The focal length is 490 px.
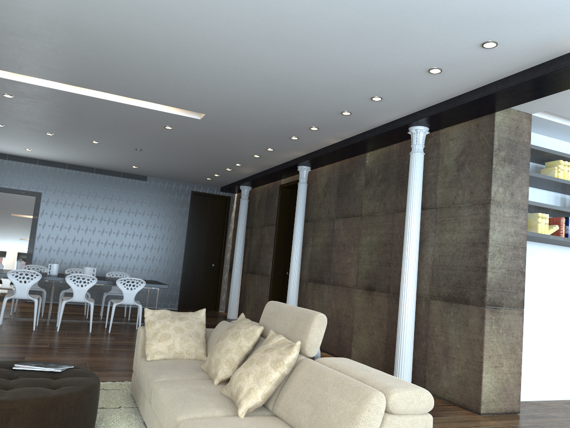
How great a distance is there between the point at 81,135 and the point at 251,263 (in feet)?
14.5

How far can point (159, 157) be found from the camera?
30.0 feet

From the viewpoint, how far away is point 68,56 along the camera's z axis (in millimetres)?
4726

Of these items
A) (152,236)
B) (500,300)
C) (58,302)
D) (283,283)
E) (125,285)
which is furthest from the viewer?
(152,236)

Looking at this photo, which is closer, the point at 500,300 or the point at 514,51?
the point at 514,51

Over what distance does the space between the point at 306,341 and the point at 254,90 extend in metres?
3.09

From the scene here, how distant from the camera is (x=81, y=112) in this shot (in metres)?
6.64

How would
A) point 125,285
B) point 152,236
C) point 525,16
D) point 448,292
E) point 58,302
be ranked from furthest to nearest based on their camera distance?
point 152,236
point 58,302
point 125,285
point 448,292
point 525,16

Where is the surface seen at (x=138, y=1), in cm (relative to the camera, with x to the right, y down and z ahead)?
(-106, -154, 358)

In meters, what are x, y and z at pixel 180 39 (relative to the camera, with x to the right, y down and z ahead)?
(-0.88, -1.46, 4.14)

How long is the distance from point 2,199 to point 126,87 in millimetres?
6320

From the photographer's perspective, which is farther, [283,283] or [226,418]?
[283,283]

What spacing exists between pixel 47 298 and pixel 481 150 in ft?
30.1

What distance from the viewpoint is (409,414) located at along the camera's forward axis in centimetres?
223

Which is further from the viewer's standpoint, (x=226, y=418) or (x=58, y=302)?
(x=58, y=302)

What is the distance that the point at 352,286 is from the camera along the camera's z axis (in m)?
6.89

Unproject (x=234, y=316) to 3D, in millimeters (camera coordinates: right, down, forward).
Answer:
(-1082, 2206, 10602)

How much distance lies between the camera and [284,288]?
950 centimetres

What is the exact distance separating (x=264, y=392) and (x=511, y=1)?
111 inches

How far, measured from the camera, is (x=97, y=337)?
677cm

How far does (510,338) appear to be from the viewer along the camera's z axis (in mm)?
4792

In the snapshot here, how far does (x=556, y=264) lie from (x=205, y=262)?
805 centimetres

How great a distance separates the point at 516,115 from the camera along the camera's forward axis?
5.01m
